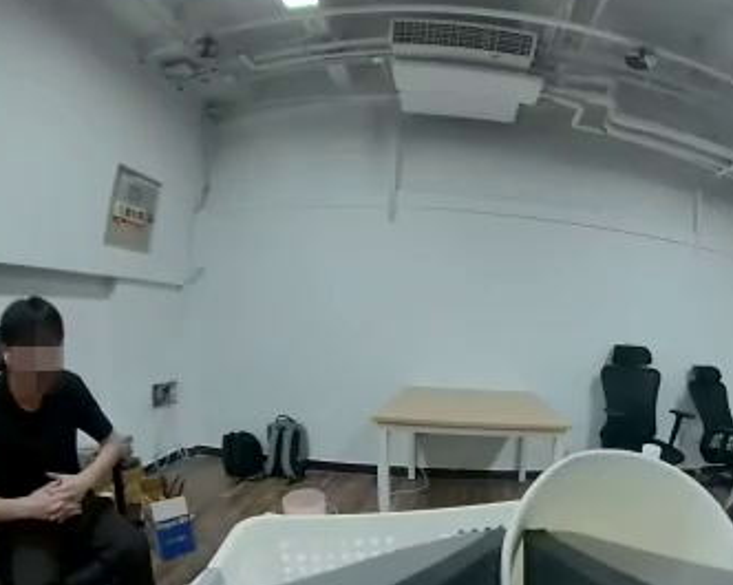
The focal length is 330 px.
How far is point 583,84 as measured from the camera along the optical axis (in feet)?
6.38

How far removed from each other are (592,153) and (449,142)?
3.978 ft

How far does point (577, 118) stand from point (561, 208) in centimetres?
71.1

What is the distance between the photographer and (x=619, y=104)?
212.2 cm

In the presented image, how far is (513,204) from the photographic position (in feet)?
8.21

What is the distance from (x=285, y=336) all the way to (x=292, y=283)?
424mm

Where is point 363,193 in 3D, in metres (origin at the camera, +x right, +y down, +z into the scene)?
(-0.048, -0.798, 2.846)

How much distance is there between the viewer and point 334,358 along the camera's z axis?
273.5 cm

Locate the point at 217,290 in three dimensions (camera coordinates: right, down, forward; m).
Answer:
(-1.291, -0.049, 3.091)

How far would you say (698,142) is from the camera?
63.67 inches

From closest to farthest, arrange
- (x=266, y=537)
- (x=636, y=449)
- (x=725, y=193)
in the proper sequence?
(x=266, y=537) → (x=636, y=449) → (x=725, y=193)

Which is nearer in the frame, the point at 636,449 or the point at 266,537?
the point at 266,537

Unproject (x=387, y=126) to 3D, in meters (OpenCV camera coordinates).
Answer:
(0.104, -1.392, 2.873)

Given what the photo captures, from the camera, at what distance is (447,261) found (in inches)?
101.78

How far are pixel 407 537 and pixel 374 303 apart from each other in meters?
2.41

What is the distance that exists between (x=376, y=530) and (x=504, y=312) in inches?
92.56

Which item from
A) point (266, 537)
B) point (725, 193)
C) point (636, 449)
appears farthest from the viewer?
point (725, 193)

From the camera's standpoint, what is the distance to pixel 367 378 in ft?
8.68

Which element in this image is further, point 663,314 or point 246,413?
point 246,413

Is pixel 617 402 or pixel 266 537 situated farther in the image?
pixel 617 402

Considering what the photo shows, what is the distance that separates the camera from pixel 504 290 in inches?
95.69

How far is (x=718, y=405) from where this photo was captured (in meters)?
1.55

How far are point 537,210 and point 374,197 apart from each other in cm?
130.2
